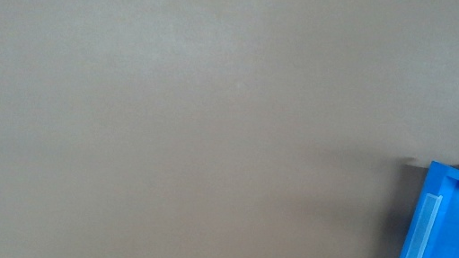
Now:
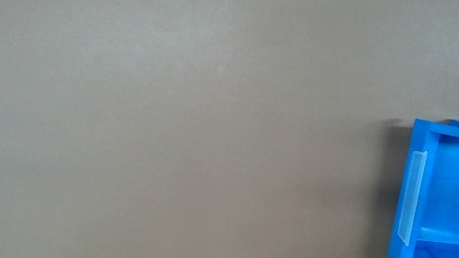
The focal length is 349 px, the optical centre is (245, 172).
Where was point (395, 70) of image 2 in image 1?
[416, 109]
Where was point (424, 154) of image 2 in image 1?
[438, 198]
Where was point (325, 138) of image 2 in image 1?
[337, 169]
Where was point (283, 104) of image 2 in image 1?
[298, 129]
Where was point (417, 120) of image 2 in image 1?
[433, 163]
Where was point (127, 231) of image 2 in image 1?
[118, 240]
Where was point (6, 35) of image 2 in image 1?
[16, 22]
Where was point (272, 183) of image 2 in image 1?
[277, 208]
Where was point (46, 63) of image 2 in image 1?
[55, 57]
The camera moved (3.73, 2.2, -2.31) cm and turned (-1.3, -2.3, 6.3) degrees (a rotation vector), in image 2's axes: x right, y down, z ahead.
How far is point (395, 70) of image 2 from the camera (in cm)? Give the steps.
Match in image 1: (416, 109)
Lens distortion: small
Without the rotation = (416, 109) rotated by (1.3, 2.3, -6.3) degrees = (426, 80)
Disparity in x = 426 − 395 = 31 px
Pixels from centre = 426 − 245 = 181 px
Depth = (focal length × move right − pixels from centre × move ahead) ÷ disparity = (349 × 3.73 − 181 × (-2.31)) ÷ 31 = (1301.77 − (-418.11)) ÷ 31 = 1719.88 ÷ 31 = 55.5 cm
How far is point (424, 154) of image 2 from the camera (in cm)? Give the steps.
Match in image 1: (438, 198)
Lens distortion: small
Without the rotation = (438, 198) rotated by (1.3, 2.3, -6.3) degrees = (458, 168)
Disparity in x = 458 − 424 = 34 px
Pixels from centre = 458 − 245 = 213 px
Depth = (focal length × move right − pixels from centre × move ahead) ÷ disparity = (349 × 3.73 − 213 × (-2.31)) ÷ 34 = (1301.77 − (-492.03)) ÷ 34 = 1793.8 ÷ 34 = 52.8 cm
